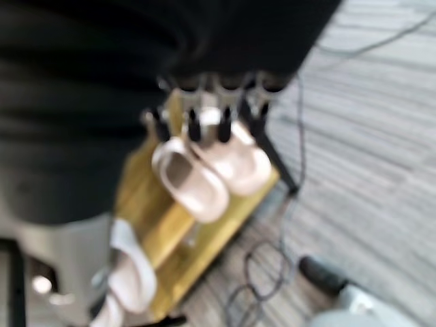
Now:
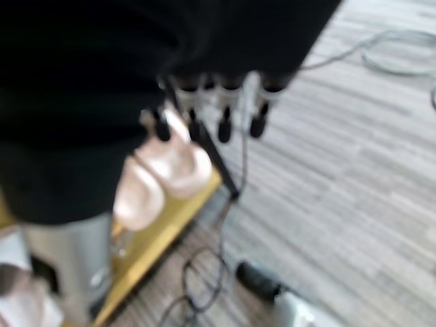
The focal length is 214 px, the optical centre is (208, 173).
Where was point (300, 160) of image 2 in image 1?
[369, 150]
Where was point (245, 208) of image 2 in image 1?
[305, 203]
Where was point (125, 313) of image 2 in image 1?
[196, 295]
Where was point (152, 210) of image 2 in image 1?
[218, 206]
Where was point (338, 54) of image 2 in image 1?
[410, 25]
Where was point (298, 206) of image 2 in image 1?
[367, 200]
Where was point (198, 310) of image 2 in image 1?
[261, 298]
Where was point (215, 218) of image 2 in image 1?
[274, 212]
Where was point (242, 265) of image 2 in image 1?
[305, 259]
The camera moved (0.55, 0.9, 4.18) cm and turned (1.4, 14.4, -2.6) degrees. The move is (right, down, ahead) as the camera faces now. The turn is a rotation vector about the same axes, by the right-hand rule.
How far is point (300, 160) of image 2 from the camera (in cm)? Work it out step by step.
Match in image 1: (369, 150)
Lens distortion: small
Without the rotation = (369, 150) rotated by (-1.4, -14.4, 2.6) degrees = (297, 163)
Parallax in x = 297 - 300 = -3 px, too small to triangulate
Depth ≈ 67.6 cm
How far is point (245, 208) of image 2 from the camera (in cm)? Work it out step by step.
Match in image 1: (305, 203)
Lens distortion: small
Without the rotation = (305, 203) rotated by (-1.4, -14.4, 2.6) degrees = (244, 209)
Parallax in x = 244 - 245 = -1 px, too small to triangulate
Depth ≈ 65.6 cm
